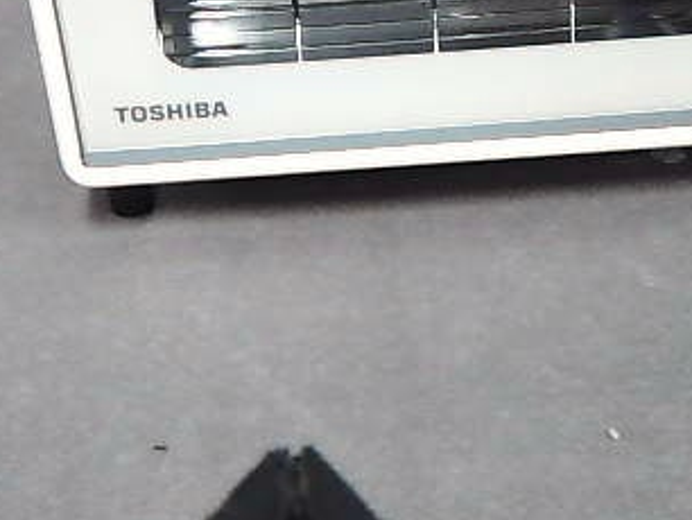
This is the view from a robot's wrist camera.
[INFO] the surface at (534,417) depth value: 307 millimetres
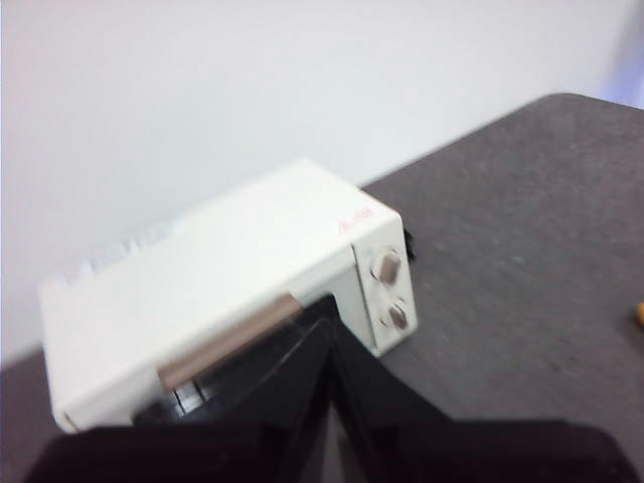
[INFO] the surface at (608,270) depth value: 624 millimetres
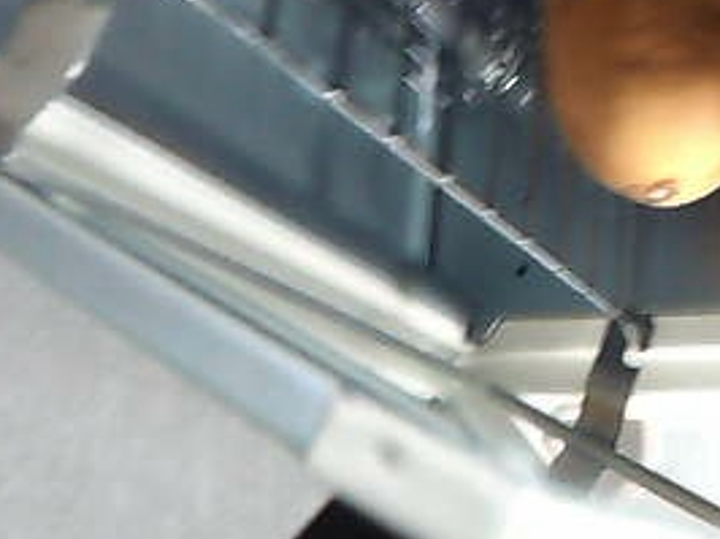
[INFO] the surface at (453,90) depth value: 409 millimetres
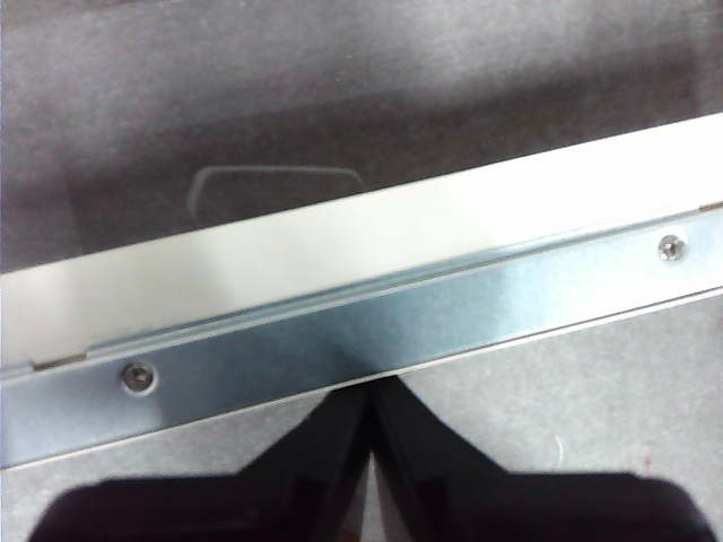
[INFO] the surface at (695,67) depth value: 166 millimetres
